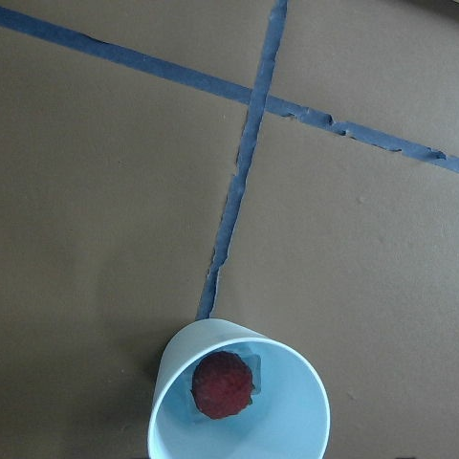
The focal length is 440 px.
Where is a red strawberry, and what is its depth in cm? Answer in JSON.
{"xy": [223, 386], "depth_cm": 24.0}
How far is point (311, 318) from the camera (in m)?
0.28
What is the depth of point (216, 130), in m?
0.26
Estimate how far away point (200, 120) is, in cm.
25.7
